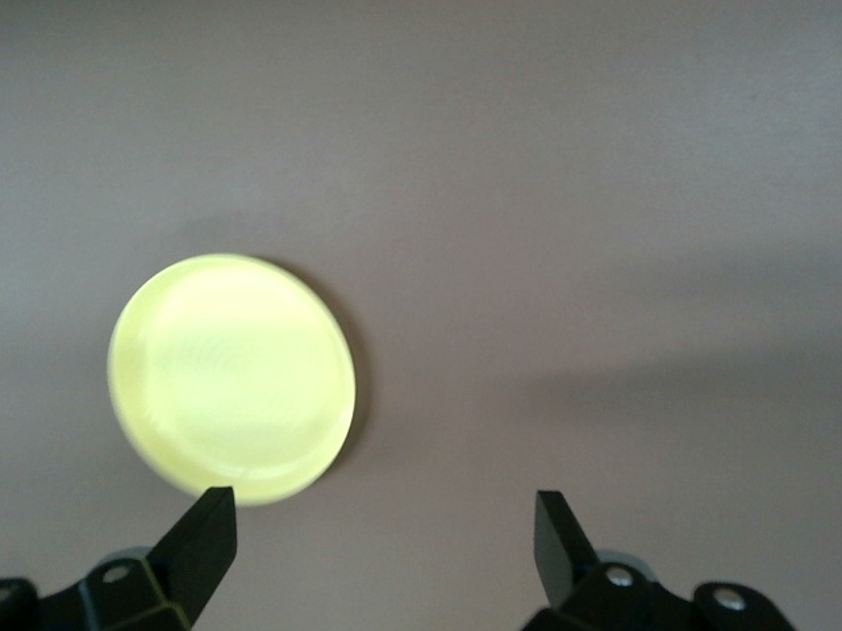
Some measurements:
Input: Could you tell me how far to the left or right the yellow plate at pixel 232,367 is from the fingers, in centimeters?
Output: 12.9 centimeters to the left.
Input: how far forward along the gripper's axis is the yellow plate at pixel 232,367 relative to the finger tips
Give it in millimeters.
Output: 214 millimeters.
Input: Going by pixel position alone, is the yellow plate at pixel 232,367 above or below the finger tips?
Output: Above.
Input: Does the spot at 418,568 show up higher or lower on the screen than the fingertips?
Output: Lower.
